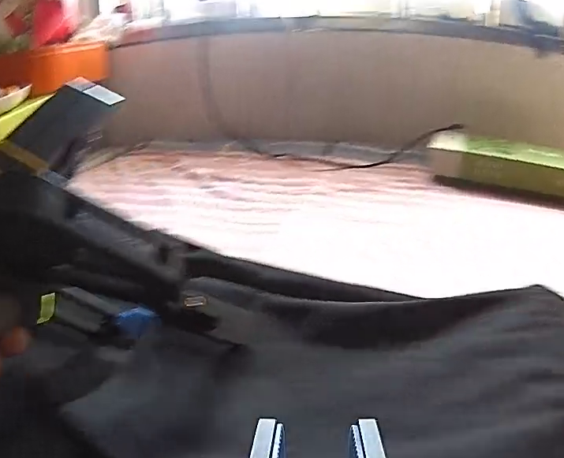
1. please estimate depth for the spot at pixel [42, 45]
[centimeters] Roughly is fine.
71 centimeters
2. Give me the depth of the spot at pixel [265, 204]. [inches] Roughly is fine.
20 inches
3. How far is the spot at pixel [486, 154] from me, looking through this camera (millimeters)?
564 millimeters
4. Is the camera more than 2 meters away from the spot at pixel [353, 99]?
Nope
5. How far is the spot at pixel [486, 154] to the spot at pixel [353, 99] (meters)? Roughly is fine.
0.30 meters
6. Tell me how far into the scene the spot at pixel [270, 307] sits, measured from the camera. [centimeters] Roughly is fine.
28 centimeters
